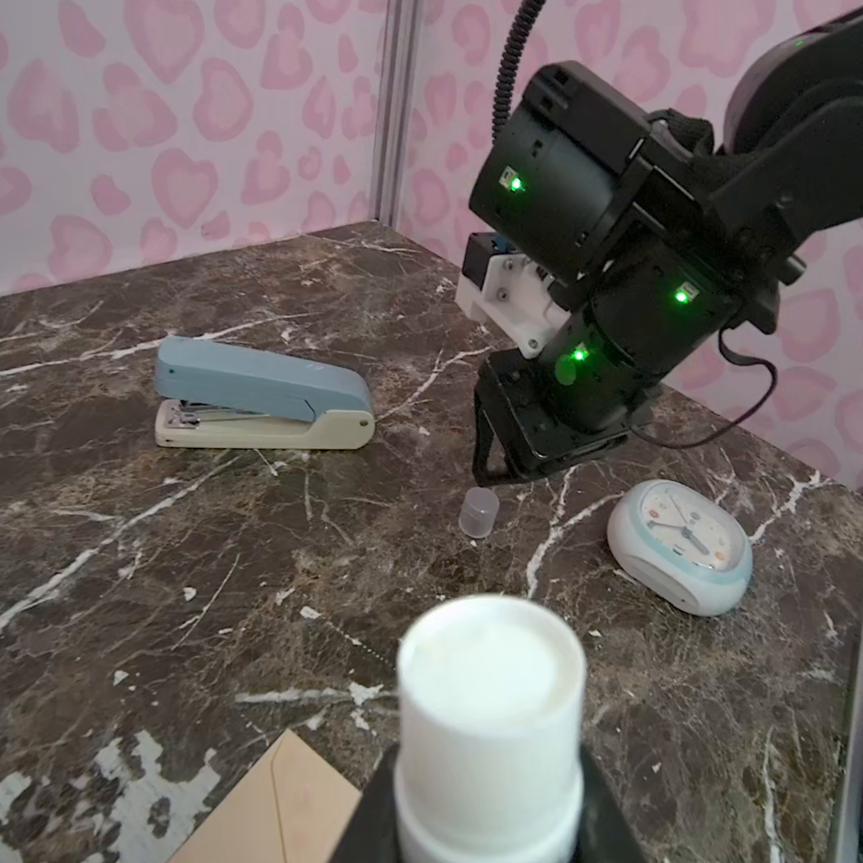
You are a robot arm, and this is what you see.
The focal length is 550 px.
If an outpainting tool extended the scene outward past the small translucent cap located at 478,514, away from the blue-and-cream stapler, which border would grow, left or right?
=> right
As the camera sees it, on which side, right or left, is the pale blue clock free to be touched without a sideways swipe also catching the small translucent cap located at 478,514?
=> right
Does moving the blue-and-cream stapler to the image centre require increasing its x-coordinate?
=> yes
